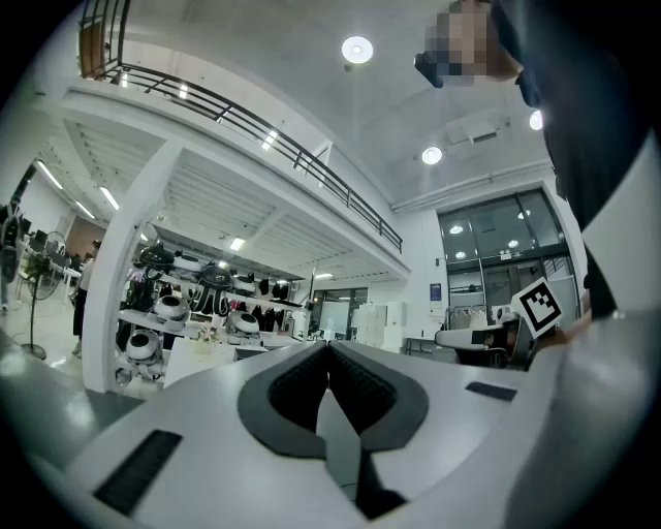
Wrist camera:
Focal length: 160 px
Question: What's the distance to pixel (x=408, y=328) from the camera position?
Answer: 3.720 m

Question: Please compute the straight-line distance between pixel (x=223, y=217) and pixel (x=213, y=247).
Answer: 1.759 m

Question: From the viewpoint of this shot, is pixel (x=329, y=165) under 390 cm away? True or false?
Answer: true

